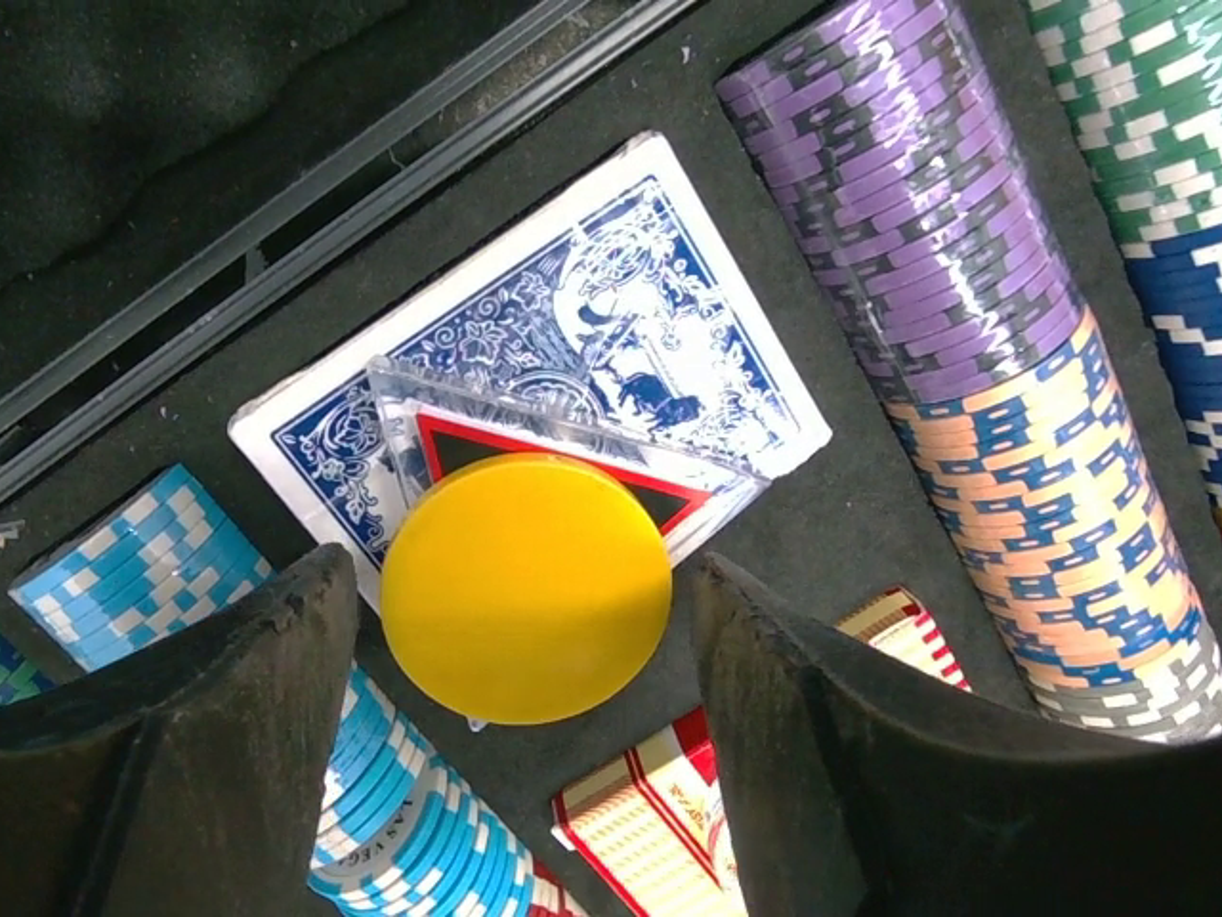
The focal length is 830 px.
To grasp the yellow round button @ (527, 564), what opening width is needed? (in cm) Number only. 4.8
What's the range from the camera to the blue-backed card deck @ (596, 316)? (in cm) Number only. 14.1
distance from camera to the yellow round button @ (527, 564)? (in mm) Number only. 137
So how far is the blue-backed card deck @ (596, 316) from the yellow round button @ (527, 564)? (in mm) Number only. 44
